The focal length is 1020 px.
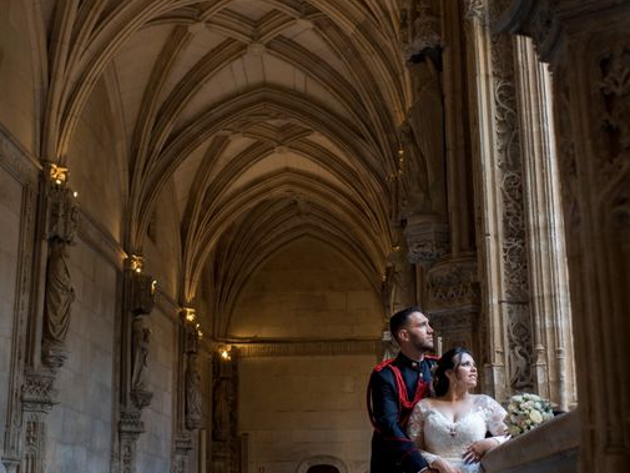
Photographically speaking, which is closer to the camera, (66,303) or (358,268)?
(66,303)

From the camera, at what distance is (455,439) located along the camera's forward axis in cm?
478

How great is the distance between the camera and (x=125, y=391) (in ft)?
61.8

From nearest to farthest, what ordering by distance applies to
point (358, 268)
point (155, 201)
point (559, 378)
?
point (559, 378), point (155, 201), point (358, 268)

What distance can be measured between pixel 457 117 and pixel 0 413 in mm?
7299

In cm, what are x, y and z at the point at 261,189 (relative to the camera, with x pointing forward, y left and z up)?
(2766, 146, 129)

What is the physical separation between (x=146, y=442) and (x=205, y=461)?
266 inches

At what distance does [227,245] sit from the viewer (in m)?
31.4

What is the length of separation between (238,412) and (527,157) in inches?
960

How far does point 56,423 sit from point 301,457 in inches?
642

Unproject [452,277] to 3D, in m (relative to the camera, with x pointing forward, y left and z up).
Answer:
(8.66, -1.16, -0.35)

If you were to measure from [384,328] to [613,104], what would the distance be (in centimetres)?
2285

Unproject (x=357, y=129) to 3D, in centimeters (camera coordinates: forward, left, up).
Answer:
(2222, -92, 234)

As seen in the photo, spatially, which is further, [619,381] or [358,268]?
[358,268]

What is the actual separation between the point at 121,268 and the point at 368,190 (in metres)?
7.44

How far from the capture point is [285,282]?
107 feet

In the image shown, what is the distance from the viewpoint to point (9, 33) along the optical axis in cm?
1388

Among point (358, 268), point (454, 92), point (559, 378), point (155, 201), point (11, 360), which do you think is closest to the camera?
point (559, 378)

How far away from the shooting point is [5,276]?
1335 centimetres

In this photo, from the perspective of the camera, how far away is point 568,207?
3288 mm

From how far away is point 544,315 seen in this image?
711 centimetres

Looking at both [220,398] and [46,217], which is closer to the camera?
[46,217]

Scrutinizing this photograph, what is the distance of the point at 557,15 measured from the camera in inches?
126
